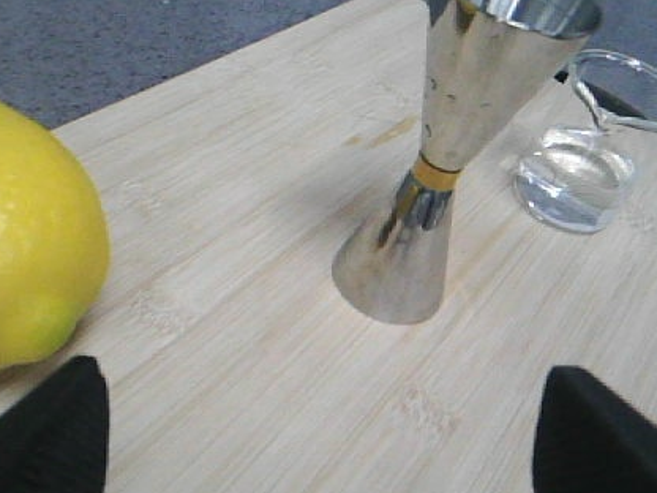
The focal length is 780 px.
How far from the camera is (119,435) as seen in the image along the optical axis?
0.677 feet

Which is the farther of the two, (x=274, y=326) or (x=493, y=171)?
(x=493, y=171)

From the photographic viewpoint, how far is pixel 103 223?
211 mm

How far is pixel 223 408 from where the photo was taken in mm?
222

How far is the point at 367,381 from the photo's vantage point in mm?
243

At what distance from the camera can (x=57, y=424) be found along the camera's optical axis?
0.304 ft

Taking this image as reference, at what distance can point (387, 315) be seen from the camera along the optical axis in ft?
0.860

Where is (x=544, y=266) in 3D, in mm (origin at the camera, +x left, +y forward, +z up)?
(-84, 306, -8)

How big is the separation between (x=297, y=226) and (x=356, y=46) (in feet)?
0.460

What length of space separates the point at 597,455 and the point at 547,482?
1.6 centimetres

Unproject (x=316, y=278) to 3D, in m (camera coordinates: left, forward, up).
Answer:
(0.004, 0.270, -0.011)

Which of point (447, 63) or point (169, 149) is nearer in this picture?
point (447, 63)

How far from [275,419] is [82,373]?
4.94 inches

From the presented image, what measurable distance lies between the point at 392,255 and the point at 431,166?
3.6cm

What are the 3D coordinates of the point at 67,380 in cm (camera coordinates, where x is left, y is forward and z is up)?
(3.4, 10.2, -1.7)

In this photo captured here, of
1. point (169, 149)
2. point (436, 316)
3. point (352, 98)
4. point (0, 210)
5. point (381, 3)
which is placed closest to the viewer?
point (0, 210)

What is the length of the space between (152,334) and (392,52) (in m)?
0.220

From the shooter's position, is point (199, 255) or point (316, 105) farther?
point (316, 105)

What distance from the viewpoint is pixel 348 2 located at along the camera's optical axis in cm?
42.0

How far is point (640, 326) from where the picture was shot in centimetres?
29.4

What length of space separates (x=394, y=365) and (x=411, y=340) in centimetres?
1.4

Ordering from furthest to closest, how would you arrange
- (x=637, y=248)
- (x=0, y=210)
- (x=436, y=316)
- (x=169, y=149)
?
(x=637, y=248)
(x=169, y=149)
(x=436, y=316)
(x=0, y=210)

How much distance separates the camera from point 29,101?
32.0 cm
